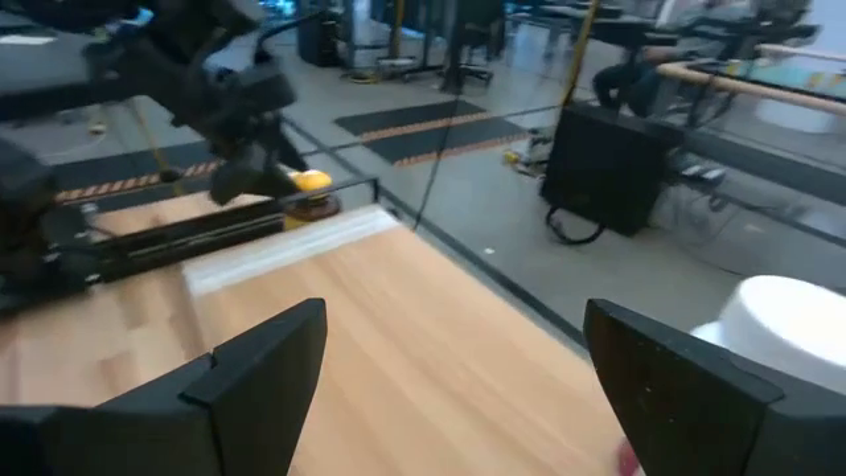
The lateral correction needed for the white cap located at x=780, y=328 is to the right.
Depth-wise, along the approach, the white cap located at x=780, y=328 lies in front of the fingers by 1.4in.
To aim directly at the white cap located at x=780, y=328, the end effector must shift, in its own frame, down.
